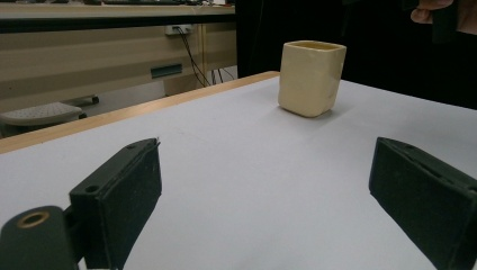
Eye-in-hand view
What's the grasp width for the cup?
A gripper closing on the cup needs an opening of about 9.6 centimeters.
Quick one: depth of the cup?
The range from the camera to the cup is 35.5 centimeters.
